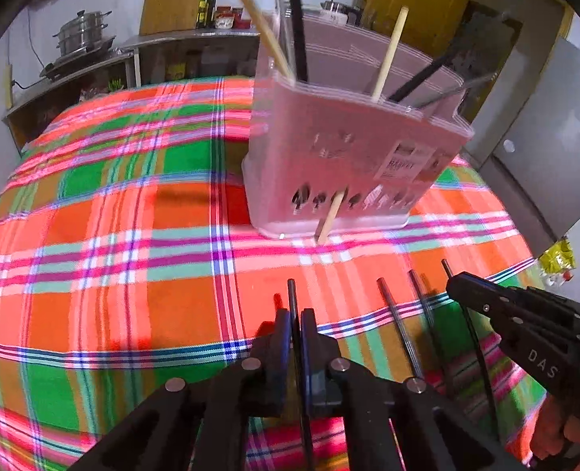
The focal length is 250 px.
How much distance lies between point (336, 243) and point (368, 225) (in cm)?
3.5

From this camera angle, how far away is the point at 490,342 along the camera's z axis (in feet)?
0.488

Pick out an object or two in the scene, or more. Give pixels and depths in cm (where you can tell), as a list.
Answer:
- black chopstick (292, 297)
- grey appliance (547, 133)
- plaid tablecloth (141, 252): 14.3 cm
- pink utensil basket (339, 161): 13.4 cm

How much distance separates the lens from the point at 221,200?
18.3cm

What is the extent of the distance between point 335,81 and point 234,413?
167 mm

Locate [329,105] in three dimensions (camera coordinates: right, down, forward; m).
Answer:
(0.018, -0.059, 0.100)

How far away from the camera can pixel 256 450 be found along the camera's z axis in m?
0.091

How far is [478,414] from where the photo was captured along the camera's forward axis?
0.357ft

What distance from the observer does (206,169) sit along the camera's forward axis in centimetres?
19.6

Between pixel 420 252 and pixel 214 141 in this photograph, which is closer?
pixel 420 252

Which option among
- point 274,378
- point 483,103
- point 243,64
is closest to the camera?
point 274,378

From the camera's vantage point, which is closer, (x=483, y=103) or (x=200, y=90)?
(x=200, y=90)

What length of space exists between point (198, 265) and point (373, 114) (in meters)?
0.133

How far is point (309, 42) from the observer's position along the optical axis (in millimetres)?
138

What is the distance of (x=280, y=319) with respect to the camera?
0.107 meters

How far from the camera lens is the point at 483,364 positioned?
0.443 feet

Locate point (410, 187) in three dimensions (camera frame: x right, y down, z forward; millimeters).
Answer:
(92, -38, 170)

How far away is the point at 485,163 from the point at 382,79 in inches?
43.35
